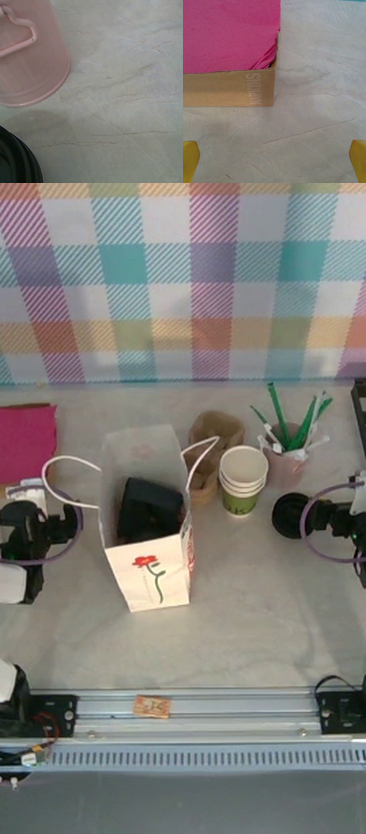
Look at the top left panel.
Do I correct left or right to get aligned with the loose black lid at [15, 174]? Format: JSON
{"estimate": "left"}
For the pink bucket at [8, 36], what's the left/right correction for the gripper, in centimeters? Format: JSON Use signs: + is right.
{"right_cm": -5.9}
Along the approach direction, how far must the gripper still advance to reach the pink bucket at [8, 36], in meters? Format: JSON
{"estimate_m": 0.065}
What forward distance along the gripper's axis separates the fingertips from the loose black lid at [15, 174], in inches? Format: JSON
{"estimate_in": 0.3}
